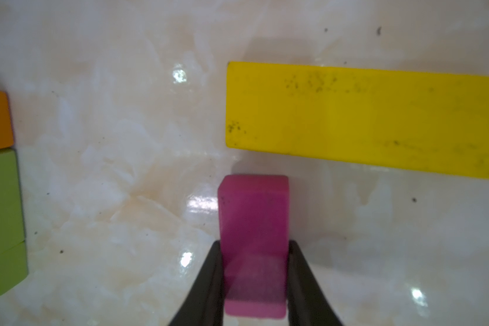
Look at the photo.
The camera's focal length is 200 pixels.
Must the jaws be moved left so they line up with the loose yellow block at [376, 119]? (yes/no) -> No
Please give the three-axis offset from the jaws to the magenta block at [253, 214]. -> 4 millimeters left, 30 millimeters up, 4 millimeters back
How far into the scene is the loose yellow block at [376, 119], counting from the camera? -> Approx. 67 millimeters
